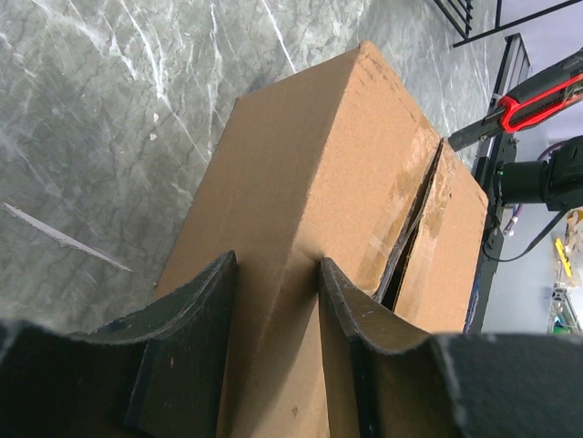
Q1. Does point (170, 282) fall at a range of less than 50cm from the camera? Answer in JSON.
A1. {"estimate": true}

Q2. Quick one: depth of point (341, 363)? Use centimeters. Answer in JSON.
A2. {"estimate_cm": 7.3}

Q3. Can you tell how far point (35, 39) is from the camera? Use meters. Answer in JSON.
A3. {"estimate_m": 0.161}

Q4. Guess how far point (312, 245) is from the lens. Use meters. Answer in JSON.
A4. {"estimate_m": 0.140}

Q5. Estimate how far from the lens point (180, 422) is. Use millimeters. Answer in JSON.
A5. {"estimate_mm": 77}

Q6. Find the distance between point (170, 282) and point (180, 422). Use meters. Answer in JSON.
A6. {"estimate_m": 0.122}

